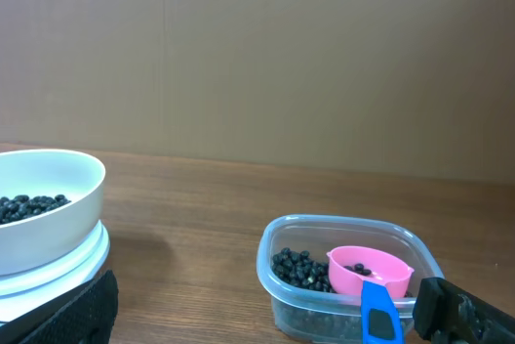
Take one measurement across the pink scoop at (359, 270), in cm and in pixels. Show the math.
Physical span ~ 7.1 cm
Edges: (329, 269), (411, 274)
Apparent span = sqrt((411 - 329)**2 + (274 - 269)**2) = 82 px
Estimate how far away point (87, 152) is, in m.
0.620
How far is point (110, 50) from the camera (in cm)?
55.9
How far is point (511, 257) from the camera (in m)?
0.421
